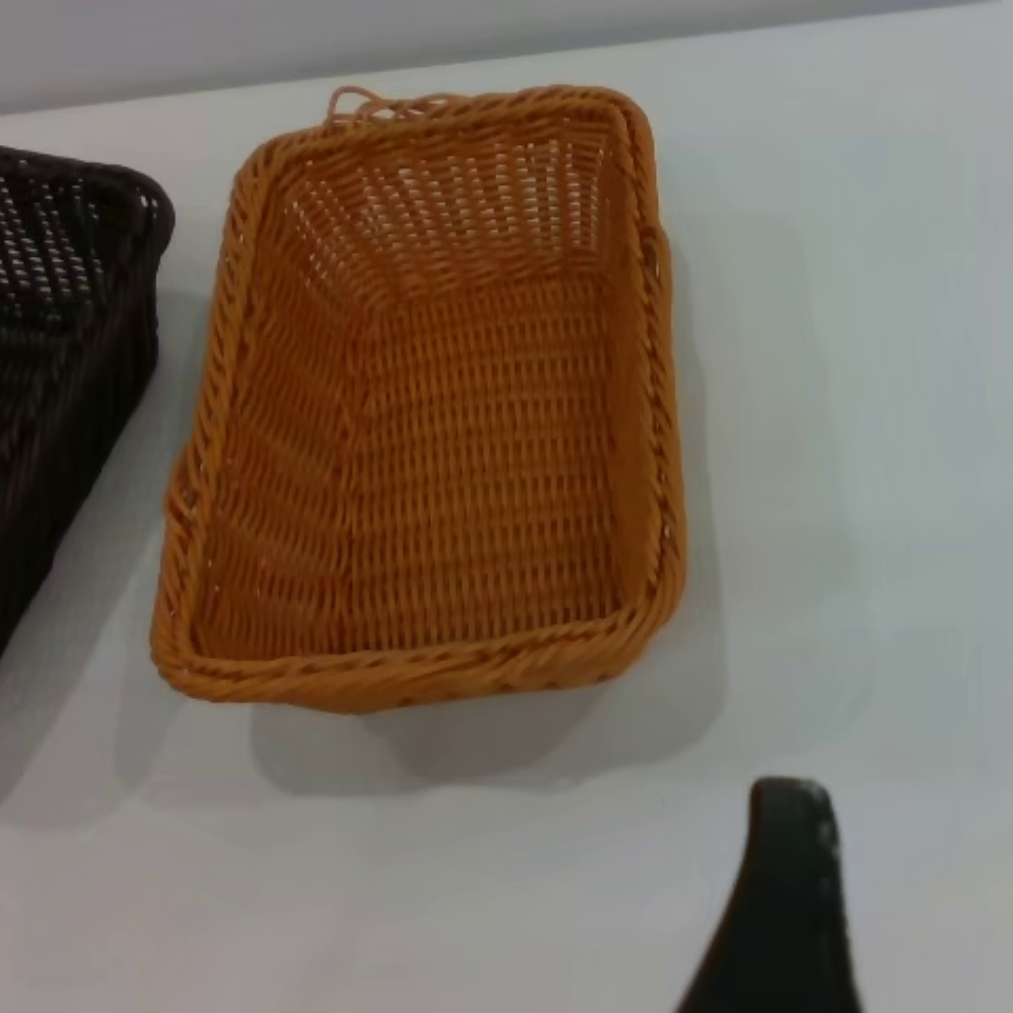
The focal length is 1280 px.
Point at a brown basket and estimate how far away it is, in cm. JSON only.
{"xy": [421, 402], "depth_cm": 57.7}
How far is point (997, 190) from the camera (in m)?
0.614
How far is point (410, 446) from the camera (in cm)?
56.5
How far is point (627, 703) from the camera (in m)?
0.499
